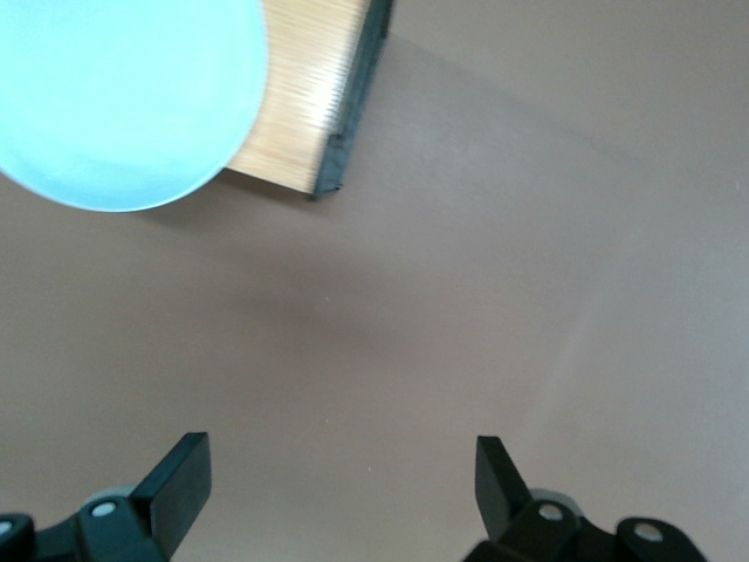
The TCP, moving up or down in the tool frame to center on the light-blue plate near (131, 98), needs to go 16 cm up.
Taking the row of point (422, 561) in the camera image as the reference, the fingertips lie above it.
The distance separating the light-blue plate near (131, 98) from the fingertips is 24 cm.
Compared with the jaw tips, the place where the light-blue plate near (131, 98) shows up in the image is higher.
